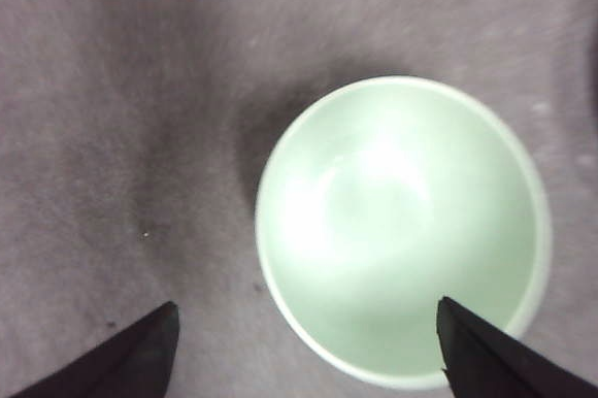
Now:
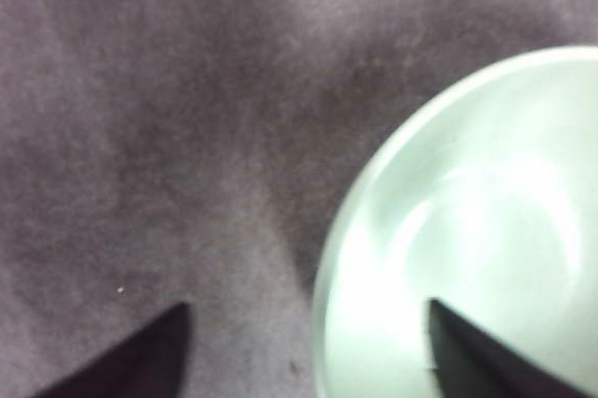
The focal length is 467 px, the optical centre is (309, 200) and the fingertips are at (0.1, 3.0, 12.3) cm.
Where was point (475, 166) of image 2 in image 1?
[361, 151]
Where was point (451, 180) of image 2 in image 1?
[347, 156]
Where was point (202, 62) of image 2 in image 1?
[196, 98]
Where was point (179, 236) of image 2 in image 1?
[183, 201]
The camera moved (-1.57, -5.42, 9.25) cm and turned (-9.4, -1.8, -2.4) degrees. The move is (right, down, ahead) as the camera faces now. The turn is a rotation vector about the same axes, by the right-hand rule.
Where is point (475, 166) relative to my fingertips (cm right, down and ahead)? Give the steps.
Same point in image 1: (361, 151)
Lens distortion: small
Without the rotation = (361, 151) rotated by (9.4, 1.8, 2.4) degrees = (382, 74)
Disparity in x = 382 - 475 = -93 px
Pixels from centre = 382 - 309 = 73 px
Depth = (focal length * move right - pixels from centre * move ahead) / disparity = (467 * (-1.57) - 73 * 9.25) / (-93) = (-733.19 - 675.25) / (-93) = -1408.44 / (-93) = 15.1 cm
Right of the camera = (x - centre x) * depth / focal length = (475 - 309) * 15.1 / 467 = 5.4 cm
Down from the camera = (y - centre y) * depth / focal length = (166 - 200) * 15.1 / 467 = -1.1 cm
From the fingertips = (right, down, depth) - fingertips = (5.4, -1.1, 15.1) - (0.1, 3.0, 12.3) = (5.3, -4.1, 2.8) cm
Between the fingers? no
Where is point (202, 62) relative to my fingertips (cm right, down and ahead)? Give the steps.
Same point in image 1: (196, 98)
Lens distortion: small
Without the rotation = (196, 98) rotated by (9.4, 1.8, 2.4) degrees = (212, 10)
Disparity in y = 10 - 62 = -52 px
Pixels from centre = 10 - 200 = -190 px
Depth = (focal length * move down - pixels from centre * move ahead) / disparity = (467 * (-5.42) - (-190) * 9.25) / (-52) = (-2531.14 - (-1757.5)) / (-52) = -773.64 / (-52) = 14.9 cm
Right of the camera = (x - centre x) * depth / focal length = (202 - 309) * 14.9 / 467 = -3.4 cm
Down from the camera = (y - centre y) * depth / focal length = (62 - 200) * 14.9 / 467 = -4.4 cm
From the fingertips = (right, down, depth) - fingertips = (-3.4, -4.4, 14.9) - (0.1, 3.0, 12.3) = (-3.5, -7.4, 2.6) cm
Between the fingers? no
